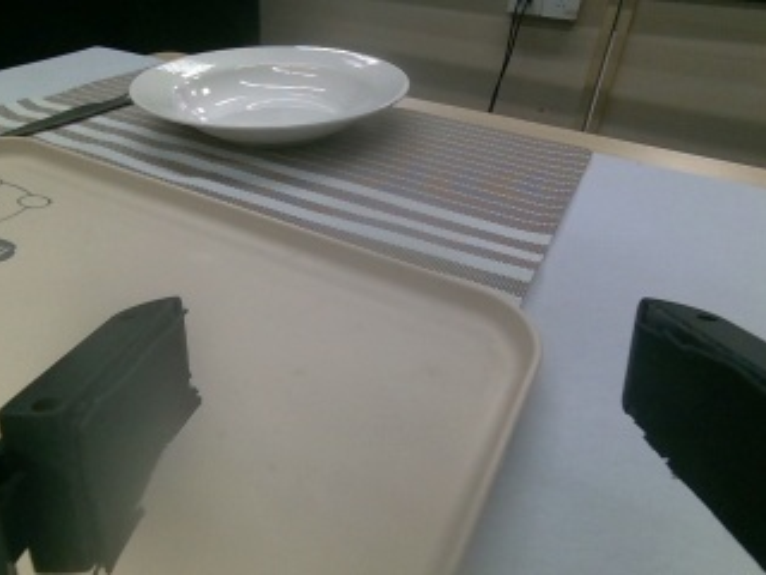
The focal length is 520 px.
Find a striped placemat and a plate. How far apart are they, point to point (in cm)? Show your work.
Striped placemat: pixel (441, 190), depth ≈ 32.5 cm
Plate: pixel (276, 94), depth ≈ 45.1 cm
Difference across the image ≈ 16.3 cm
Depth difference = 45.1 - 32.5 = 12.6 cm
Distance = √(difference across the image² + depth difference²) = √(16.3² + 12.6²) = 20.6 cm
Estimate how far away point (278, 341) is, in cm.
21.6
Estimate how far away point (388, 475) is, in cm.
16.8
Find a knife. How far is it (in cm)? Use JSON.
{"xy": [84, 111], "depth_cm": 42.4}
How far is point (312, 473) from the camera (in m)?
0.168
